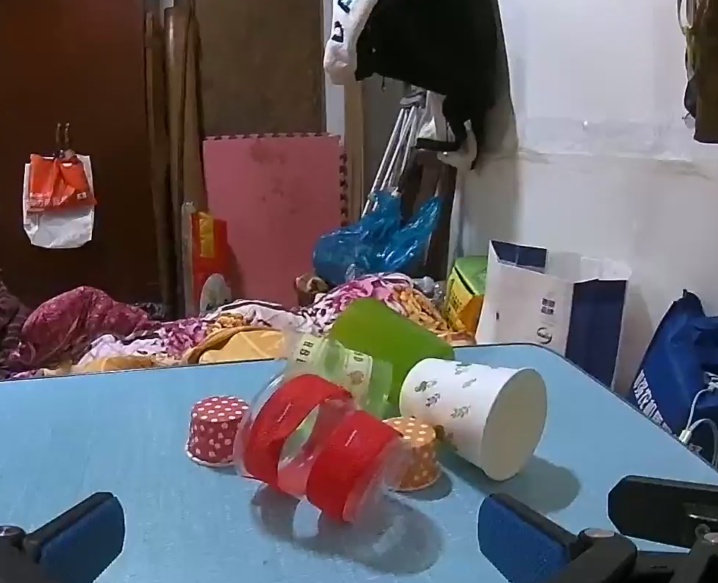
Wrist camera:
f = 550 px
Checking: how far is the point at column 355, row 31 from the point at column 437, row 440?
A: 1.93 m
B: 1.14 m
B

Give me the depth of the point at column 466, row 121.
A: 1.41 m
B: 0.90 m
A

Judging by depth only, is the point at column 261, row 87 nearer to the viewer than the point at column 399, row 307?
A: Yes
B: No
B

